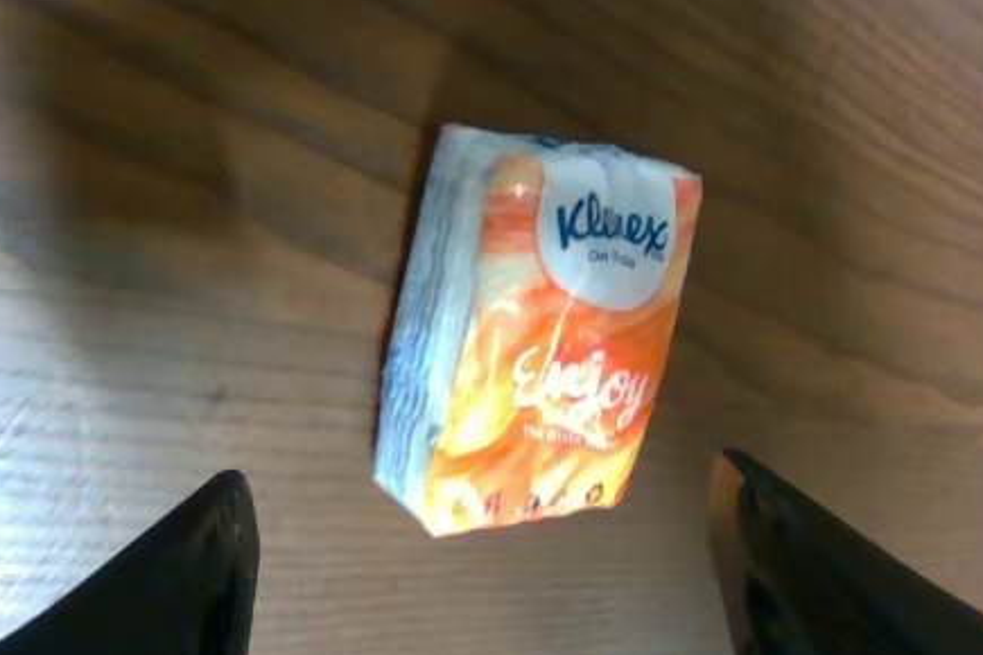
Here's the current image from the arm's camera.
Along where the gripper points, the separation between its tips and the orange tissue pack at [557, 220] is 4.4 cm.
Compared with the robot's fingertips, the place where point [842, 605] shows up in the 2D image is lower.
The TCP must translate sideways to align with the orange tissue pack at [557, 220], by 1.6 cm right.
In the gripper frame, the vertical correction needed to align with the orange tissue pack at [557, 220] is 2.5 cm up.
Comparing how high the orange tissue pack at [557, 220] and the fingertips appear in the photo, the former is higher.
